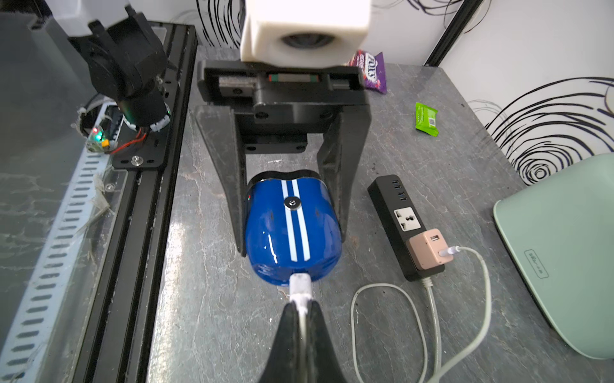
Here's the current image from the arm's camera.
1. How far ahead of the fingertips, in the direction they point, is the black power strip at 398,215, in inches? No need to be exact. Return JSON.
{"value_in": 9}
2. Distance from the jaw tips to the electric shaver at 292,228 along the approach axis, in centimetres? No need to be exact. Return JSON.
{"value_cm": 3}
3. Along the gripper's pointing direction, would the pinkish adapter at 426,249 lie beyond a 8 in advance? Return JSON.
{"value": false}
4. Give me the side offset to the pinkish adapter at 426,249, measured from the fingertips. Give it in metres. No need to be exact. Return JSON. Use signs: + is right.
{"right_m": 0.16}
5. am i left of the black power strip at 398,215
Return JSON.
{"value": true}
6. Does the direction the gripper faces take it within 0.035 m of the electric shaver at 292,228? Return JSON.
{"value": true}
